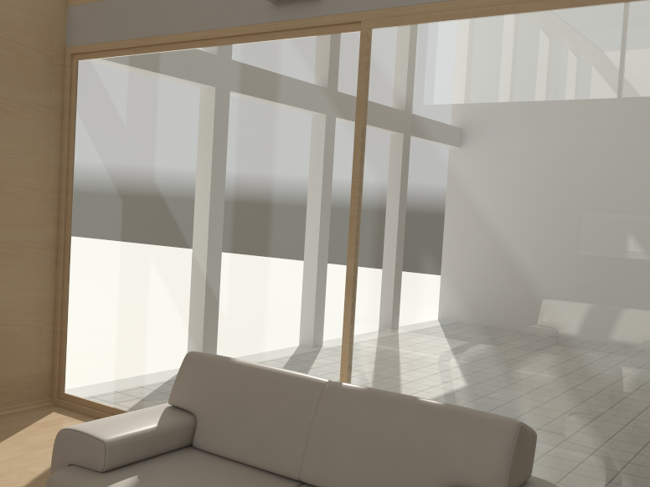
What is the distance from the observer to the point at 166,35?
4.99m

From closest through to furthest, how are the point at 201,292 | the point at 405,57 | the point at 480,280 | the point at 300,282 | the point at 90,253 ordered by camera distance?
the point at 480,280, the point at 405,57, the point at 300,282, the point at 201,292, the point at 90,253

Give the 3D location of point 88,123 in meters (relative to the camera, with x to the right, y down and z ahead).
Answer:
(-1.73, -0.88, 5.50)

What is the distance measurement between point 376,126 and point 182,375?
1660 millimetres

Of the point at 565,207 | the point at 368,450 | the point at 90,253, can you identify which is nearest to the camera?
the point at 368,450

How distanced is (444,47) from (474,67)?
0.21m

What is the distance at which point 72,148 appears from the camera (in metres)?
5.61

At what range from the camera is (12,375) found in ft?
17.9

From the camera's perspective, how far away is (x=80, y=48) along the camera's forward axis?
18.1 feet

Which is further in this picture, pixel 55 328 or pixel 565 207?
pixel 55 328

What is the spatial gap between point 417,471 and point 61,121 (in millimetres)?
4031

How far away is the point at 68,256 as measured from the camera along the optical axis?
5.64 m

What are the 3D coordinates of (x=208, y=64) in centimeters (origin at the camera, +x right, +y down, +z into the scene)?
(-74, -115, 480)

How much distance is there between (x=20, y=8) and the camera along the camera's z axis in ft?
17.4

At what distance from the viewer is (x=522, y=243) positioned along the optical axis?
3561 mm

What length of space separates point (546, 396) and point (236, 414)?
146 centimetres

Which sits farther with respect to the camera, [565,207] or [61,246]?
[61,246]

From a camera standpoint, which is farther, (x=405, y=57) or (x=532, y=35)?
(x=405, y=57)

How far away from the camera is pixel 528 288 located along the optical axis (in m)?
3.54

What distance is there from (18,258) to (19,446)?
4.56ft

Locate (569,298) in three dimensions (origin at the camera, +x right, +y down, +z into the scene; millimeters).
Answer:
(1137, 256, 3428)

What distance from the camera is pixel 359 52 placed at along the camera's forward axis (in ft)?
13.4

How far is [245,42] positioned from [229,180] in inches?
33.7
